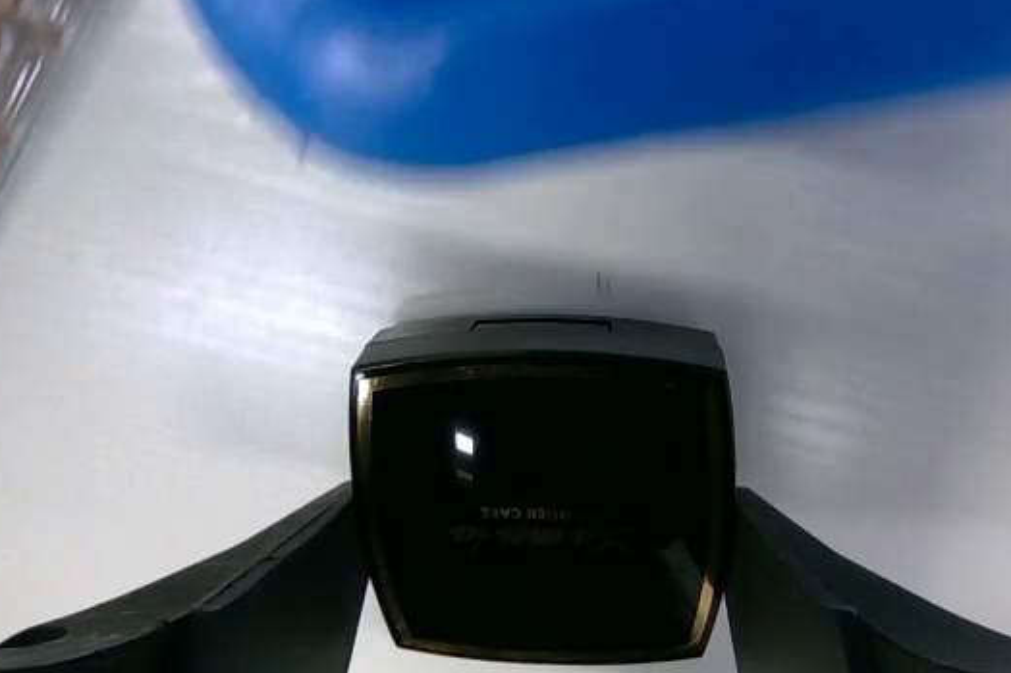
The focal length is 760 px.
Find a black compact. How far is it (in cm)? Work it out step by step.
Position in the image: (543, 459)
Edges: (354, 489), (732, 489)
Span in pixels = 732 - 354 = 378 px
Real span ≈ 6.5 cm
Distance from the camera = focal length * real span / span in pixels = 760 * 6.5 / 378 = 13.1 cm
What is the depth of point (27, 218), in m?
0.13
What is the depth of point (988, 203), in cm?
12.6
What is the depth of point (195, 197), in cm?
13.1
